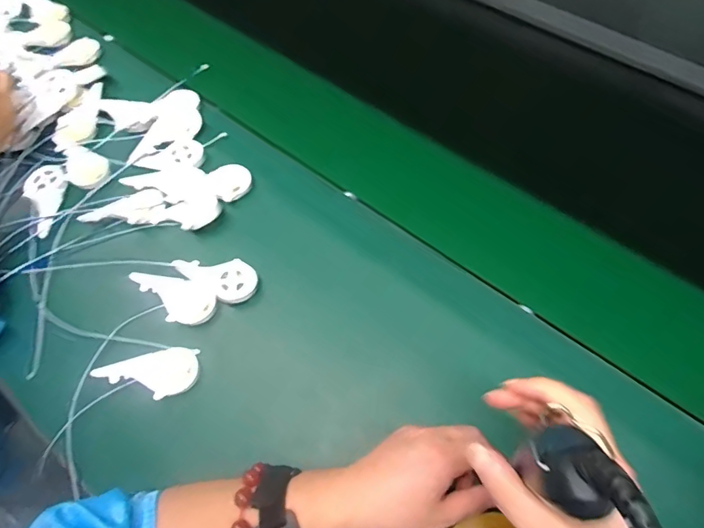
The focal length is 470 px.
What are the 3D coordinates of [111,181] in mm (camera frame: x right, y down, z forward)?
(-296, -103, 592)

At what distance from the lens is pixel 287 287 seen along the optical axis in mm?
515

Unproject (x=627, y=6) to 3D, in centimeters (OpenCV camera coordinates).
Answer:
(131.3, -122.9, 212.9)

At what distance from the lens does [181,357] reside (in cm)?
47.6

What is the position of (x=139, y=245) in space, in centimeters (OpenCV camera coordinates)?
(-24.8, -2.2, 56.1)

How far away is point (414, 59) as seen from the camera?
42.13 inches

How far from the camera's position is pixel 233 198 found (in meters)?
0.56

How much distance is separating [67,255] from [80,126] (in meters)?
0.19

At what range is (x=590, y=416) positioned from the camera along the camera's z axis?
0.27 m

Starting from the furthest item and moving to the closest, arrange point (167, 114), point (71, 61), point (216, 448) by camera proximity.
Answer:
1. point (71, 61)
2. point (167, 114)
3. point (216, 448)

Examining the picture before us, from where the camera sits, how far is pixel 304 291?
0.51m

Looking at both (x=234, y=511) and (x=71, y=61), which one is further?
(x=71, y=61)

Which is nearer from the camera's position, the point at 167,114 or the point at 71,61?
the point at 167,114

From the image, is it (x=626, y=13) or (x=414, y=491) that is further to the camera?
(x=626, y=13)

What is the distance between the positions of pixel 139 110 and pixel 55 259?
213mm

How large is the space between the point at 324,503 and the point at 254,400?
158 mm

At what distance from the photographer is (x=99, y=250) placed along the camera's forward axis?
56.5cm

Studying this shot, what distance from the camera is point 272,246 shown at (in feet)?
1.77

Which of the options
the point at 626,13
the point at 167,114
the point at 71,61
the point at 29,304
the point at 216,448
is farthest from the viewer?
the point at 626,13

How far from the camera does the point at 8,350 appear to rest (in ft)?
1.69

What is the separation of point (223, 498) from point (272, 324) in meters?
0.18

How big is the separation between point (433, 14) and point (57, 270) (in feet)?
2.89

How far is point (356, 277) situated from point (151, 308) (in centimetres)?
22.0
